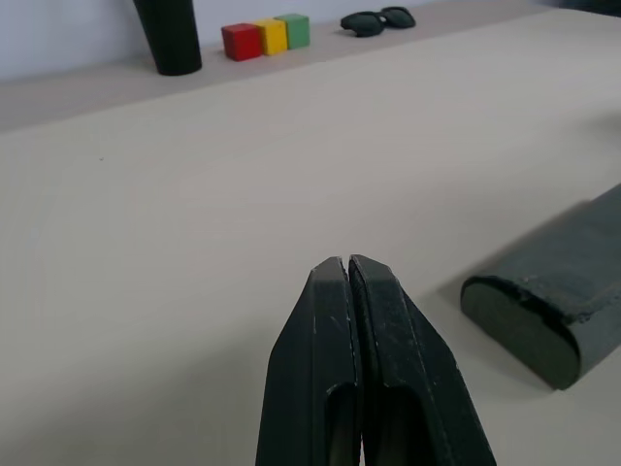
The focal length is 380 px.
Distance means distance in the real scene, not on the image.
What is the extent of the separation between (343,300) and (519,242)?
0.600 ft

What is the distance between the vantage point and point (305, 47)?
1.848 ft

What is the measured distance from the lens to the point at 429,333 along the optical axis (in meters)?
0.068

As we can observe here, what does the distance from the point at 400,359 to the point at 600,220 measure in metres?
0.182

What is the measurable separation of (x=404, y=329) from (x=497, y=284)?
0.111 m

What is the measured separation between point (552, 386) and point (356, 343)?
132mm

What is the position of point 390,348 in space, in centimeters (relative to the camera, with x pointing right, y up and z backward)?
(1.3, -1.9, -6.3)

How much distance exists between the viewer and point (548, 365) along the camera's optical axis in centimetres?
15.0

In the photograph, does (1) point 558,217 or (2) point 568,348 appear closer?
(2) point 568,348

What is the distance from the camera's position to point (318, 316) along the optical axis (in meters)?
0.070

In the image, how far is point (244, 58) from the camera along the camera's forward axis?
0.543m

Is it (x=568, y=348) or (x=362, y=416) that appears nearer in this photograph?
(x=362, y=416)

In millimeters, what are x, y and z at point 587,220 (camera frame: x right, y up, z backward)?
(137, 7, -187)

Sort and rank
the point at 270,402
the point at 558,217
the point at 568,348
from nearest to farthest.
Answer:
the point at 270,402 < the point at 568,348 < the point at 558,217

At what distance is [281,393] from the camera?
0.059 meters

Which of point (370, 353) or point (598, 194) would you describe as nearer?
point (370, 353)

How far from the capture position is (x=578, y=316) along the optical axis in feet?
0.458

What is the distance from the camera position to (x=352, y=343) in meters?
0.065

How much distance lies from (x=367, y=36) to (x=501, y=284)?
542mm

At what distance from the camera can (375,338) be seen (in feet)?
0.213

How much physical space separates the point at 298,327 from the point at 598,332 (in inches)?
5.27

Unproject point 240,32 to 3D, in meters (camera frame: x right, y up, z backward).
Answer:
(-0.097, 0.278, -0.523)

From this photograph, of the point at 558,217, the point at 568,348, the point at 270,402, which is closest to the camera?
the point at 270,402
